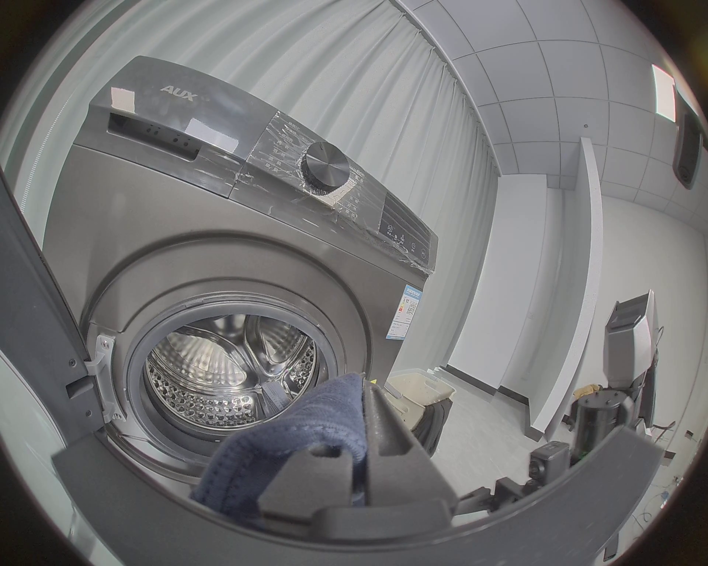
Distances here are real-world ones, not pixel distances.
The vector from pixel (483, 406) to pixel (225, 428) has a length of 2029mm.
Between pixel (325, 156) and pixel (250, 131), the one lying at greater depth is pixel (325, 156).
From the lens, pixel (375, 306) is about 316mm away.
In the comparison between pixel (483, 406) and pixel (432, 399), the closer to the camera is pixel (432, 399).
